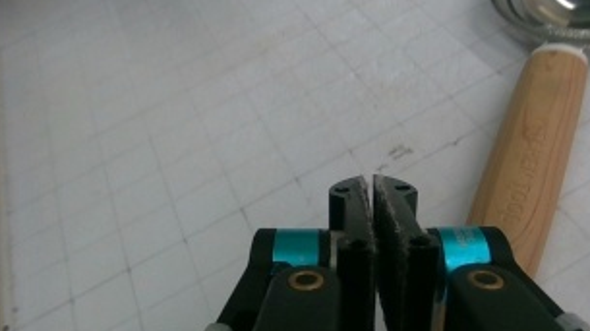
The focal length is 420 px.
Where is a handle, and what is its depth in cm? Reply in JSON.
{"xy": [519, 182], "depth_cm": 12.3}
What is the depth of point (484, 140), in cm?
15.4
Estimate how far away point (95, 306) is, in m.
0.15
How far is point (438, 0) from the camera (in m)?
0.20
